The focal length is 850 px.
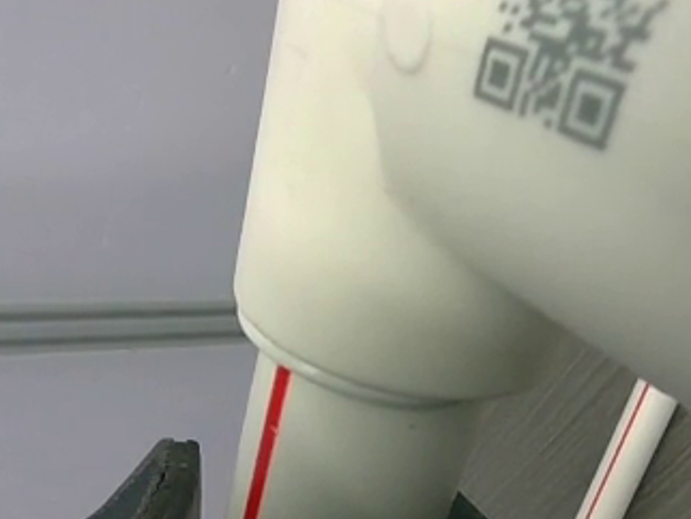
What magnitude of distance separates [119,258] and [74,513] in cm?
20.9

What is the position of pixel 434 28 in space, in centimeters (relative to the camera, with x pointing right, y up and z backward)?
(0.6, 1.6, -6.3)

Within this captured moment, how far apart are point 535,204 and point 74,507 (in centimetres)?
59.7

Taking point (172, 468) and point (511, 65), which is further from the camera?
point (172, 468)

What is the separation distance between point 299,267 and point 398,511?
0.097 ft

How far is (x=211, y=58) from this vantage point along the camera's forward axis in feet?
1.94

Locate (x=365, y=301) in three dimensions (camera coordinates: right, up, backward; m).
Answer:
(0.002, -0.004, -0.076)

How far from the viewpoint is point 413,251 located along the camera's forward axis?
2.88 inches

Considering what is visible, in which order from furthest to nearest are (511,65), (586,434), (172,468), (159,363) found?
(159,363)
(586,434)
(172,468)
(511,65)

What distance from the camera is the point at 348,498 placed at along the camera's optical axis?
0.09 metres

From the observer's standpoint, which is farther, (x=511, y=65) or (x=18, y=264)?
(x=18, y=264)

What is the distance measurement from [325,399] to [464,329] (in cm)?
1.6

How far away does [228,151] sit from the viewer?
2.148ft

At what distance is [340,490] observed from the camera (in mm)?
86

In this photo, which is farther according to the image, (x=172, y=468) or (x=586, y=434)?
(x=586, y=434)

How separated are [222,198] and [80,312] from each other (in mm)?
152

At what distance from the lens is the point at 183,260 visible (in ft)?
2.35

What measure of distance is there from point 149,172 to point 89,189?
0.05 meters

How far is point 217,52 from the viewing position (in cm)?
59.1

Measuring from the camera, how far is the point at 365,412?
0.270 feet

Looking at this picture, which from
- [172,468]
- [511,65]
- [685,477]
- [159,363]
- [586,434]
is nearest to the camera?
[511,65]

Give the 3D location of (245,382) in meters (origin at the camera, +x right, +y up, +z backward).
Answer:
(-0.089, -0.110, -0.740)

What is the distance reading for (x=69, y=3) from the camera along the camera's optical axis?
0.53 m
